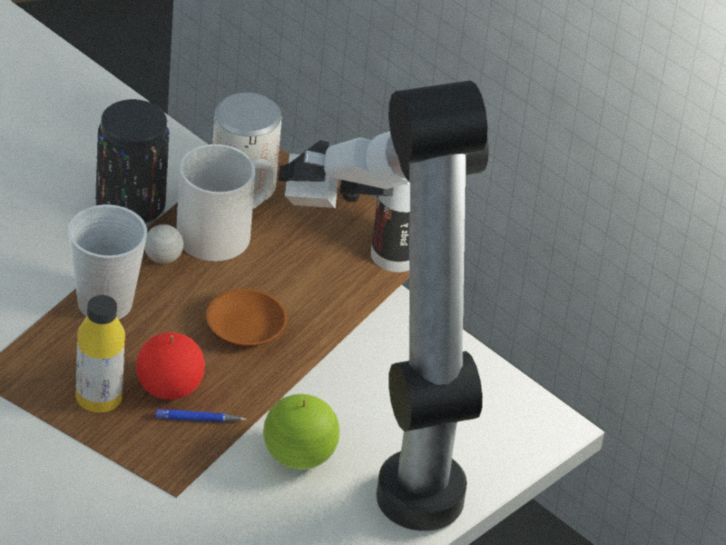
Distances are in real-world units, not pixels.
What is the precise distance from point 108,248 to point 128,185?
9.2 cm

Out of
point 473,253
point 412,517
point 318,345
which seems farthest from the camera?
point 473,253

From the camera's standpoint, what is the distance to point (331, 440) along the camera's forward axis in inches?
124.91

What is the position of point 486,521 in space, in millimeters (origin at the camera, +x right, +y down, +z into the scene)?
(127, 255, 3188)

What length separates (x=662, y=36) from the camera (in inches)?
136.66

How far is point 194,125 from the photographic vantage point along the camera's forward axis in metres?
4.215

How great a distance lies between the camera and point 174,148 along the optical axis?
356.0 cm

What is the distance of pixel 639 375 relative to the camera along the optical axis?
3.772 meters

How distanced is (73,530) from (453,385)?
0.411 metres

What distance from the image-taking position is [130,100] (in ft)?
11.216

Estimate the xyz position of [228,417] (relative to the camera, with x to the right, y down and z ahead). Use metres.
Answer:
(-0.140, 0.150, 3.239)

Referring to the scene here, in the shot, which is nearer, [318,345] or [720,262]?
[318,345]

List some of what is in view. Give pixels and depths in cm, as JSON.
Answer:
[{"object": "cup", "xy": [107, 254], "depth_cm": 335.5}, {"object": "jar", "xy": [132, 158], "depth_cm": 338.3}]

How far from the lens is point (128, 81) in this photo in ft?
15.085

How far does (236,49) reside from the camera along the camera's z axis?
4066 mm

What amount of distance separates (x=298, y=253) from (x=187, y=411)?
28.5 centimetres

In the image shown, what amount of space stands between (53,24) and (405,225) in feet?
4.671

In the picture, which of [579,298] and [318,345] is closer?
[318,345]
